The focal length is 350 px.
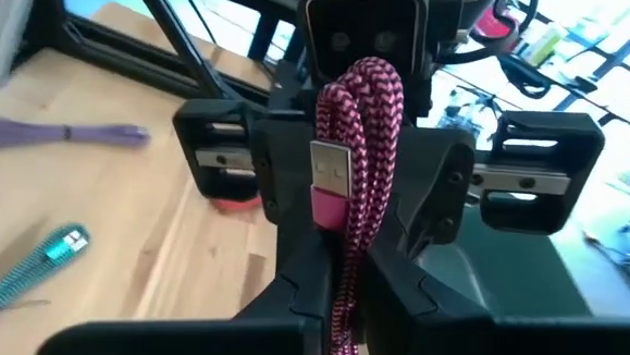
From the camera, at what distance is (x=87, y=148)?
38.2 centimetres

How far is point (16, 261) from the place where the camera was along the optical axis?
0.931ft

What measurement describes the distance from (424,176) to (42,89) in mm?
469

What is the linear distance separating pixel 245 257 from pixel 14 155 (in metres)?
0.25

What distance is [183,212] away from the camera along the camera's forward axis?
38.1cm

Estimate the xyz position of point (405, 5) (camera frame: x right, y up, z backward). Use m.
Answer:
(0.033, 0.063, -0.131)

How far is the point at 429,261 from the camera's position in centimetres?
48.7

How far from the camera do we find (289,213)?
0.425 feet

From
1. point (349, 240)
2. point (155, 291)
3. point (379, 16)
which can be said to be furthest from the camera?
point (155, 291)

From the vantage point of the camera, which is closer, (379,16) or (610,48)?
(379,16)

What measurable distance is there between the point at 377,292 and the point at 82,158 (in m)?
0.40

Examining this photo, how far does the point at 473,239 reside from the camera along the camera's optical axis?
51.0cm

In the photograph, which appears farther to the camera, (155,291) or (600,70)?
(600,70)

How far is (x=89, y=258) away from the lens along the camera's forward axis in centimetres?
30.9

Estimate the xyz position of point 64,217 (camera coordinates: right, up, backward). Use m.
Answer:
(-0.234, -0.037, -0.323)

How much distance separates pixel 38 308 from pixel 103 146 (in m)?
0.19

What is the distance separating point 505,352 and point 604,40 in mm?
4555

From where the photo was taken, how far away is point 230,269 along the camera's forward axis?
36.0cm

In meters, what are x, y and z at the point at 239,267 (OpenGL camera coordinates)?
(-0.079, -0.094, -0.366)

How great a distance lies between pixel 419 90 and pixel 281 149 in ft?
0.20

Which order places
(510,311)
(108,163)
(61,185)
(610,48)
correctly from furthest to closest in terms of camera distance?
(610,48) → (510,311) → (108,163) → (61,185)

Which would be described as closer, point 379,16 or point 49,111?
point 379,16

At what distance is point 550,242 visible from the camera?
426mm
